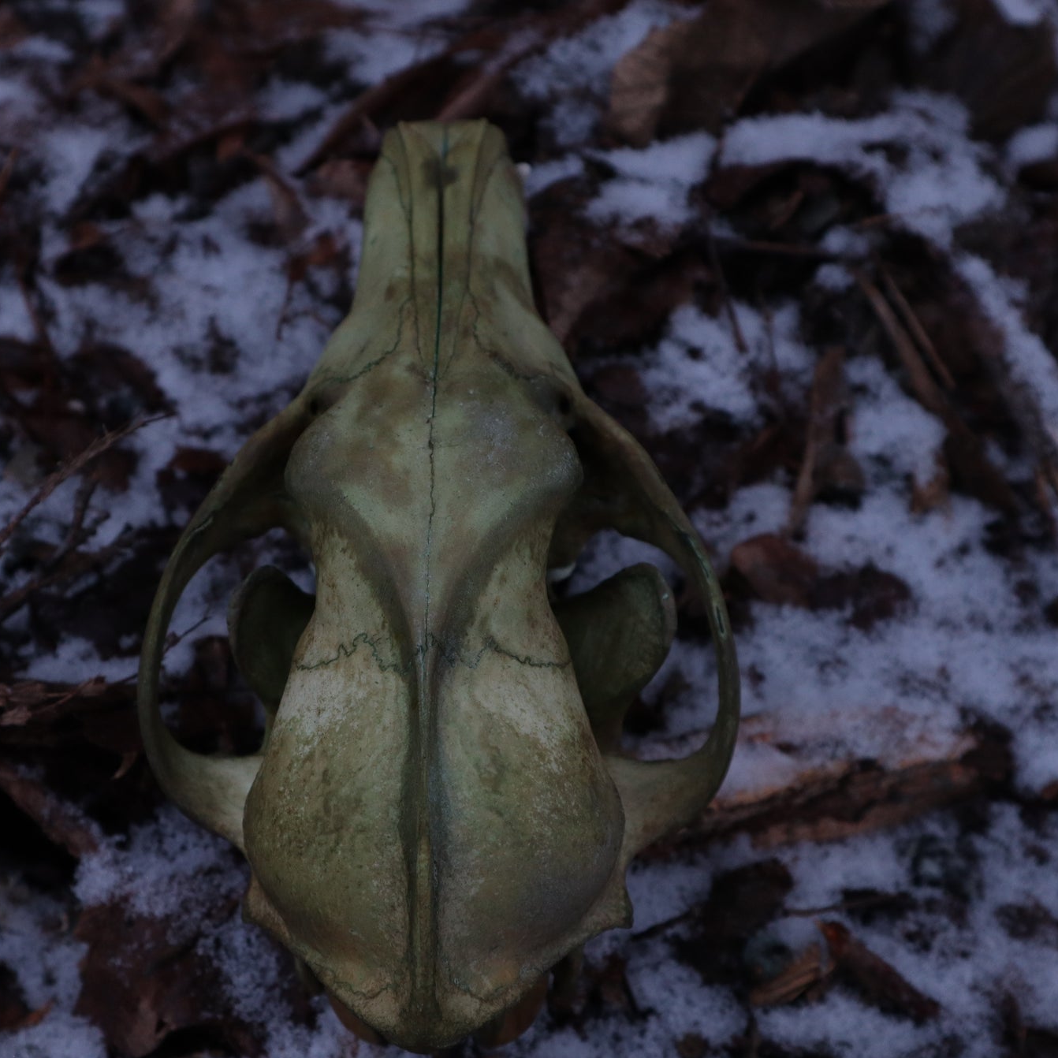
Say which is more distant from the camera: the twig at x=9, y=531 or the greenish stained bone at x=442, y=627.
the twig
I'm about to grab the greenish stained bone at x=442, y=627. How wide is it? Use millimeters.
approx. 98 mm
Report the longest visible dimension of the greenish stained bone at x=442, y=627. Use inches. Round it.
approx. 6 in
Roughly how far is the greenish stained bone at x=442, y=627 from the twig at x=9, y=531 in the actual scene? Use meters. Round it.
approx. 0.10 m
